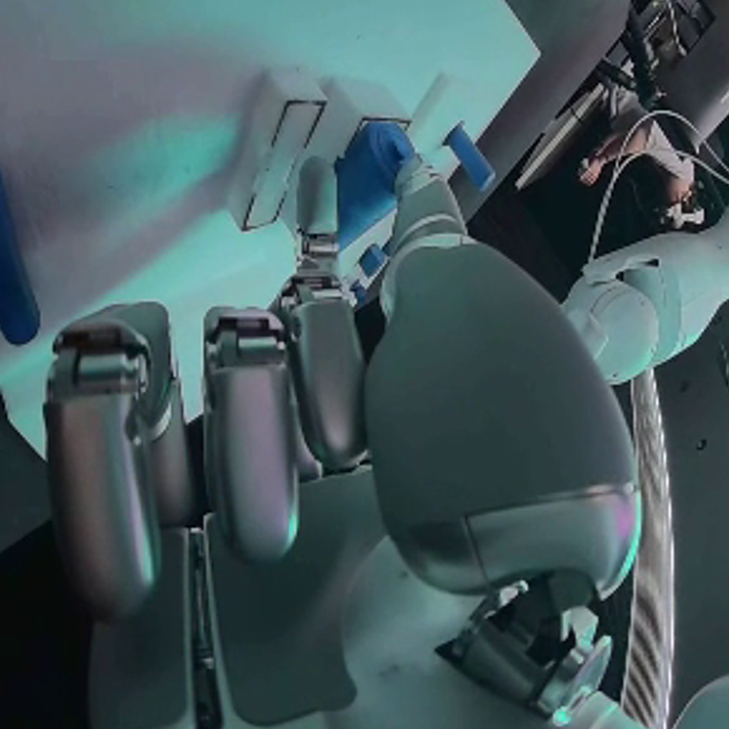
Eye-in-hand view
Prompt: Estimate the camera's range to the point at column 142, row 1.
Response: 46 mm

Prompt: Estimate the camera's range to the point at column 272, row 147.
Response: 101 mm

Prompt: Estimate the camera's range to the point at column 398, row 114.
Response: 127 mm

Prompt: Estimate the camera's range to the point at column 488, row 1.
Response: 122 mm

